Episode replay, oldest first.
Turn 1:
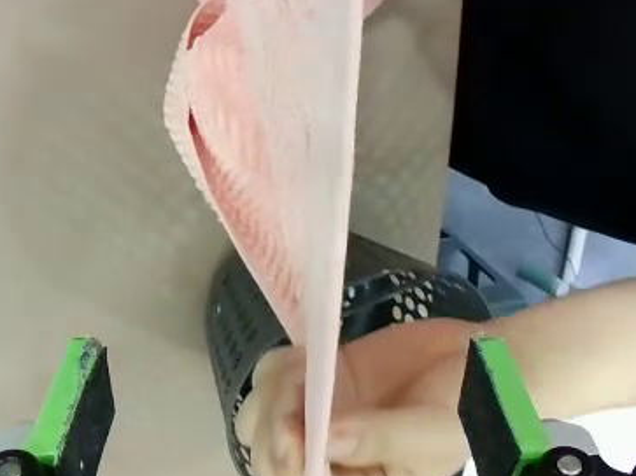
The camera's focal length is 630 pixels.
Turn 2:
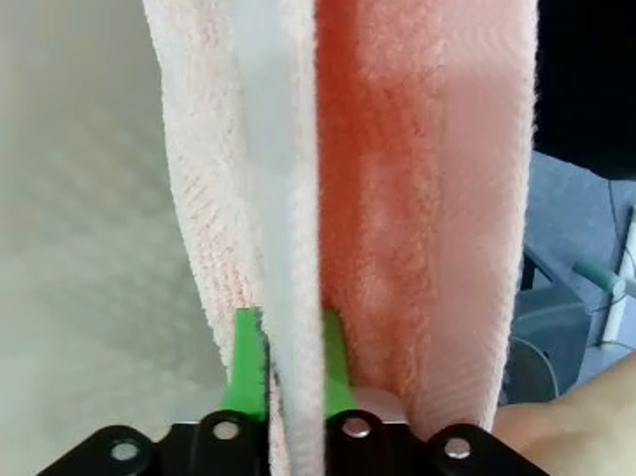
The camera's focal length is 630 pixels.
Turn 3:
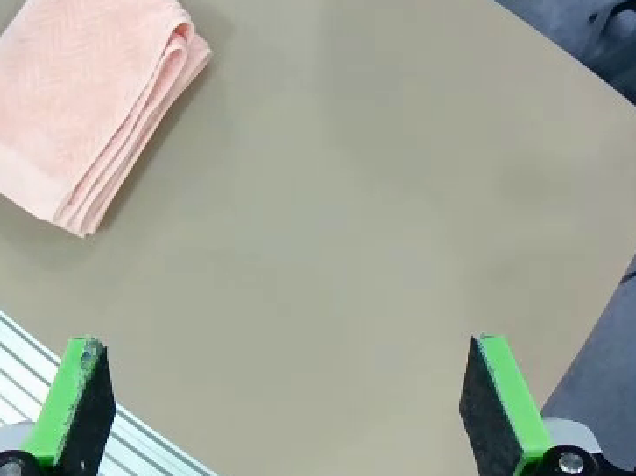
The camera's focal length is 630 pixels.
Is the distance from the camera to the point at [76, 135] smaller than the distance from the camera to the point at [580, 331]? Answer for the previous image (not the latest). yes
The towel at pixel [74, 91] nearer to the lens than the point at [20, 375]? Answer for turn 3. yes
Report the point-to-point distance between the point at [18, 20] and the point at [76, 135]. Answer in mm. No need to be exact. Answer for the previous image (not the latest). roughly 102 mm
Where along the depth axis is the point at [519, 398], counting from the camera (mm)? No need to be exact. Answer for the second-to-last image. roughly 500 mm
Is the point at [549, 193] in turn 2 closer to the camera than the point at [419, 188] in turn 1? no
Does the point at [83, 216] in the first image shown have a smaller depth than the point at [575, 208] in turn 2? yes
